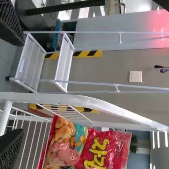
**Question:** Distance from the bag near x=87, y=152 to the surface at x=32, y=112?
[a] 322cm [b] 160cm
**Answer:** [b] 160cm

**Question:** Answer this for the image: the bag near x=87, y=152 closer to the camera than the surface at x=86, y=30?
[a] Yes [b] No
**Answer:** [a] Yes

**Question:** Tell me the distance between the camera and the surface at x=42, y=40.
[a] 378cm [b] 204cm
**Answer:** [b] 204cm

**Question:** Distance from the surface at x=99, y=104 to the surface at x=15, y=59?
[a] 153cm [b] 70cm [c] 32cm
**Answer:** [a] 153cm

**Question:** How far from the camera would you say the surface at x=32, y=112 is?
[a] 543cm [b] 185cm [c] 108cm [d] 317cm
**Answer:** [b] 185cm

